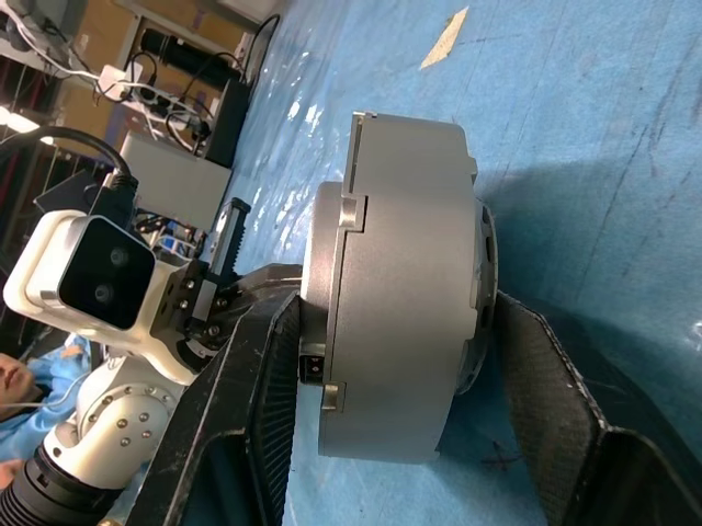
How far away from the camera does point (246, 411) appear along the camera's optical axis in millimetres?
63

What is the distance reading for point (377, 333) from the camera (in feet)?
0.29

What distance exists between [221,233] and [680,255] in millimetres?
191

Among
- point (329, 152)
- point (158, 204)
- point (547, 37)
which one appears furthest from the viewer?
point (158, 204)

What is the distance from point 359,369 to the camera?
90 millimetres

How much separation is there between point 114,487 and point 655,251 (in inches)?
11.84

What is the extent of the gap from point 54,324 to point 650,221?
0.21m

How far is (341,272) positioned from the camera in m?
0.09

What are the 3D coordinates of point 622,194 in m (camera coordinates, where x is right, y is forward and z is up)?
(0.064, 0.100, 0.016)

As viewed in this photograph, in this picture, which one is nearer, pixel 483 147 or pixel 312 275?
pixel 312 275

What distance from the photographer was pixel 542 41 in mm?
145

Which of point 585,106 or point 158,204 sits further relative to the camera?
point 158,204

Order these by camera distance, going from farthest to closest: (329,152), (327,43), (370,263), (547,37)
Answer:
(327,43)
(329,152)
(547,37)
(370,263)

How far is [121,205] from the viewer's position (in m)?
0.21

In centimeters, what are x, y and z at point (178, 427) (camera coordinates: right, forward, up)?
(-2.5, 6.3, -2.4)

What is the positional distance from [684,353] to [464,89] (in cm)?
13.6

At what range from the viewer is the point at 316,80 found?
425 millimetres

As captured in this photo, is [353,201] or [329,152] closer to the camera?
[353,201]

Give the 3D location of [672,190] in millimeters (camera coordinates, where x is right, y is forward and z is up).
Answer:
(68, 90, 16)

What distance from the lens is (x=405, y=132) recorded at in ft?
0.35

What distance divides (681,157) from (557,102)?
0.05m

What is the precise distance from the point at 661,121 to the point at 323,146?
0.841 feet

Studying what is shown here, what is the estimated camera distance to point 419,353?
0.09 metres
